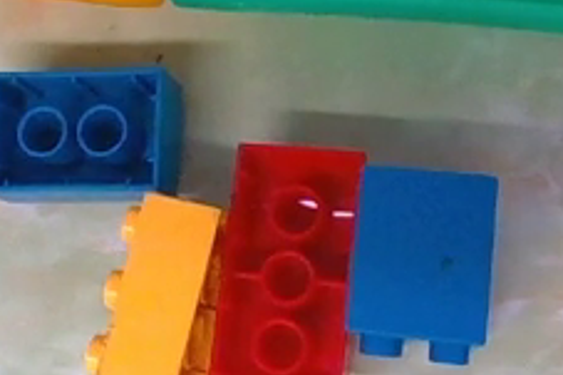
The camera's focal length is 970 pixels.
Input: Which side edge of the image does the blue brick at pixel [422, 259] manage to be nearer to than the red brick at pixel [286, 279], left or right?
Output: right
Input: If this image were split down the middle into two tiles, which tile would hold the blue brick at pixel [422, 259], right or left?
Output: right
Input: Reading the objects left to right like words in a sentence, does the yellow brick at pixel [155, 299] come before or after the red brick at pixel [286, 279]?
Output: before
Input: On which side should I place a label so it stays clear of the yellow brick at pixel [155, 299], left or right?
Output: right
